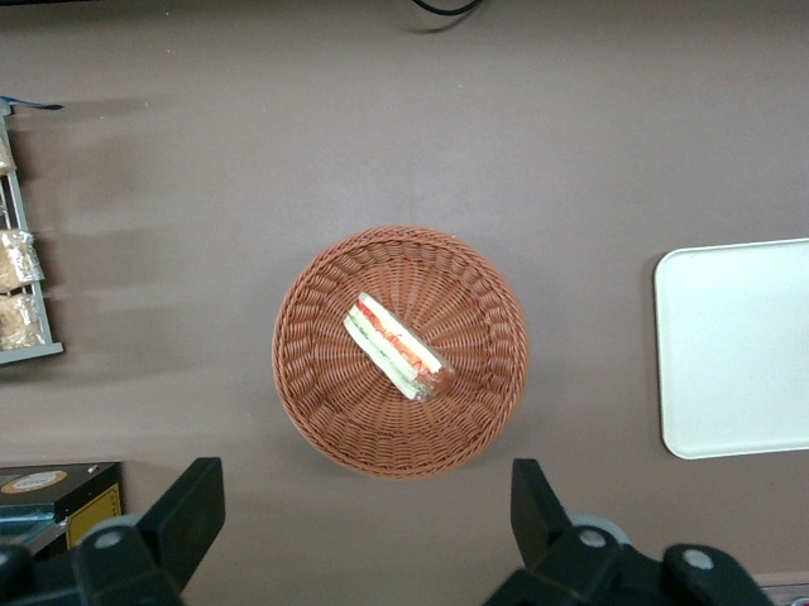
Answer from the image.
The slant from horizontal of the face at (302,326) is 55 deg.
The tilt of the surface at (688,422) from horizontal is 1 deg.
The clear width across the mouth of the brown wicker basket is 27.5 cm.
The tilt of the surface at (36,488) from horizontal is 89 deg.
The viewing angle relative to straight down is 3 deg.
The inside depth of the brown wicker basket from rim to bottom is 4.3 cm.
